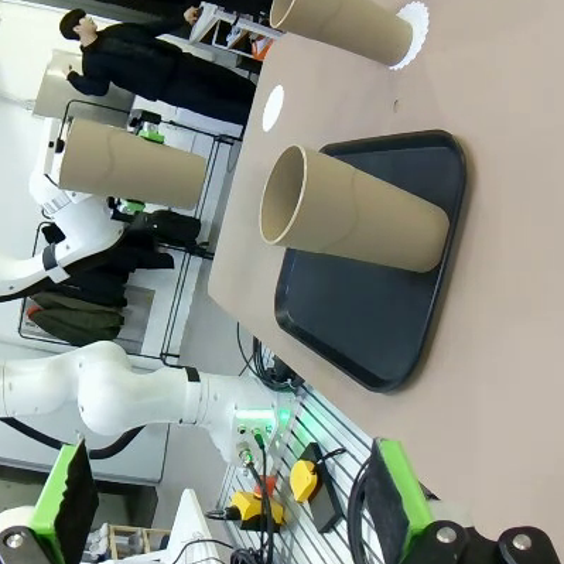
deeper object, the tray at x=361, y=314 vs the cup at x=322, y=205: the tray
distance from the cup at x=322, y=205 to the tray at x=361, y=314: 20.8 centimeters
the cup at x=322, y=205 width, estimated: 7.3 centimeters
